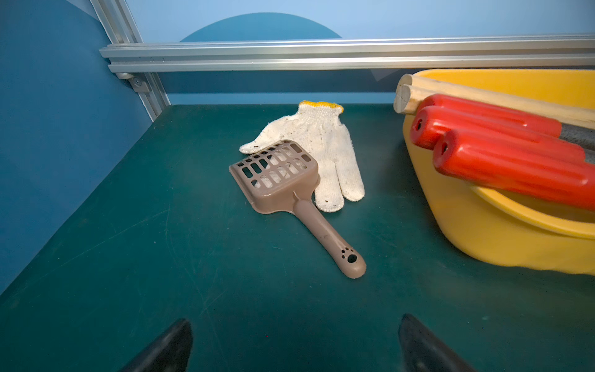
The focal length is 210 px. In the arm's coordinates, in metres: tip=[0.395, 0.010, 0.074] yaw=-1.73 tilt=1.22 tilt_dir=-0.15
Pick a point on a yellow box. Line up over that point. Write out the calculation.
Yellow box: at (511, 229)
Where the gripper would land: (295, 351)
Offset right in the picture: about 0.139 m
Offset up in the picture: about 0.051 m
Picture right, in the arm's axes = (cos(yaw), sin(yaw)) = (cos(-1.73), sin(-1.73)) = (-0.159, -0.987)
Picture up, in the arm's axes = (-sin(yaw), cos(yaw)) = (0.987, -0.159)
Move = offset right * picture right + offset up * picture up = 0.139 * (-0.159, -0.987) + 0.051 * (0.987, -0.159) = (0.028, -0.145) m
Goal = tip + move = (0.395, 0.010) + (0.028, -0.145) = (0.423, -0.135) m
Length of the move = sqrt(0.028^2 + (-0.145)^2) = 0.148 m
Lined up before the move (within 0.02 m)? 0.148 >= 0.02, so no
